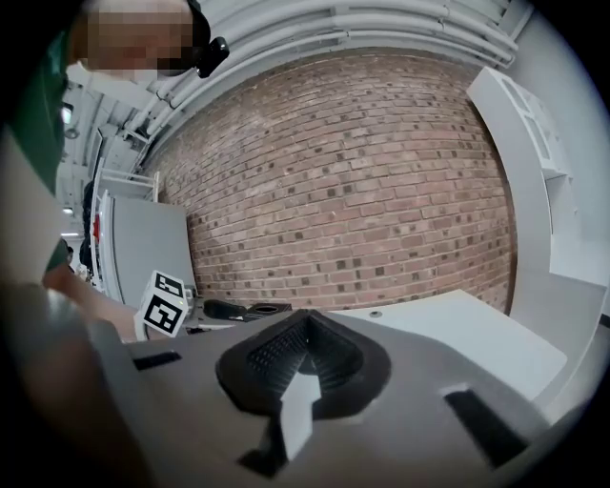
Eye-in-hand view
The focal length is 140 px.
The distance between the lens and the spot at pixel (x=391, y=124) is 57.1 cm.
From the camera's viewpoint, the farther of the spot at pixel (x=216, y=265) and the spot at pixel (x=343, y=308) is the spot at pixel (x=216, y=265).
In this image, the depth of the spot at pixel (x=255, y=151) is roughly 76.3 cm.
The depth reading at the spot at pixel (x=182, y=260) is 77.9 cm.
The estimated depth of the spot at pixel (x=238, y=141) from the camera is 79.4 cm.
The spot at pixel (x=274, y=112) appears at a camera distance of 72.5 cm.
